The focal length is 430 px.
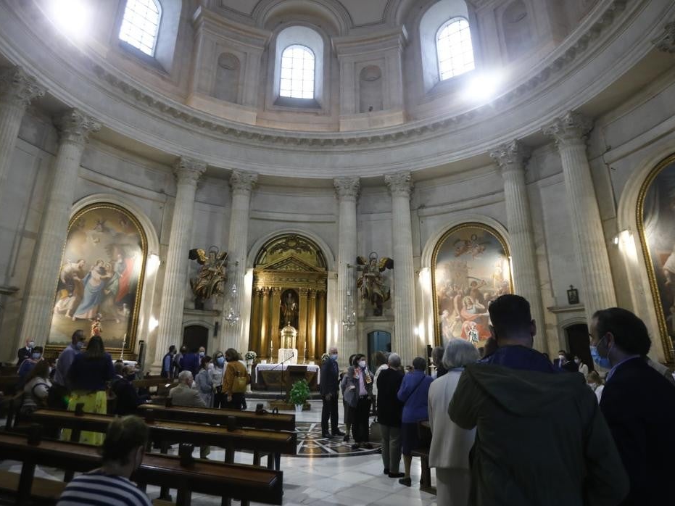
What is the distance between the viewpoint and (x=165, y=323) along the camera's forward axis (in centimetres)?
1411

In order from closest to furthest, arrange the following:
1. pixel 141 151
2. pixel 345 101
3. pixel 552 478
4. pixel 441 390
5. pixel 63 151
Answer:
pixel 552 478 → pixel 441 390 → pixel 63 151 → pixel 141 151 → pixel 345 101

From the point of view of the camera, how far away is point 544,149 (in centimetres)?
1488

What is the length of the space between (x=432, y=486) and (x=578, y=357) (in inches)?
397

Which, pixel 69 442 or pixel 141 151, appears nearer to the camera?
pixel 69 442

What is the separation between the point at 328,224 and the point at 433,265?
4583mm

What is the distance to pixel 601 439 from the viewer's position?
1.55 meters

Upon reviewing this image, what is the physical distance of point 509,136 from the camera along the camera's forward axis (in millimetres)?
14786

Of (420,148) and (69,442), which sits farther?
(420,148)

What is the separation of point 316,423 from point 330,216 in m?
10.2

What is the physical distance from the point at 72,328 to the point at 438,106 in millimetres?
15482

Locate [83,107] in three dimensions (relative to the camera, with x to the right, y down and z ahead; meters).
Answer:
(-7.95, -4.54, 13.05)

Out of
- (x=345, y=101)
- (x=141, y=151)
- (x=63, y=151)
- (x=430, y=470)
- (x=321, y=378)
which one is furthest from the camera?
(x=345, y=101)

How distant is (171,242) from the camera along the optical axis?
49.4 feet

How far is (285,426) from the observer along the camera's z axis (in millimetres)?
4902

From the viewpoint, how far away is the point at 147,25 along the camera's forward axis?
16.8 meters

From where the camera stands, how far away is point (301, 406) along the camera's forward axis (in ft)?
36.0

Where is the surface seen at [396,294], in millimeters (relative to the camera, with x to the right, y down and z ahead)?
(2142, 1534, 15830)

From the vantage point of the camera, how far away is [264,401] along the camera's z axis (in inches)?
490

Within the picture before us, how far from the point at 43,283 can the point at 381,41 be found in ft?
52.6

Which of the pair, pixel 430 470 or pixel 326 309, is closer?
pixel 430 470

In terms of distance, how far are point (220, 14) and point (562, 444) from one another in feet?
67.2

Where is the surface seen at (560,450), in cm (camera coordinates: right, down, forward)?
(79, 70, 155)
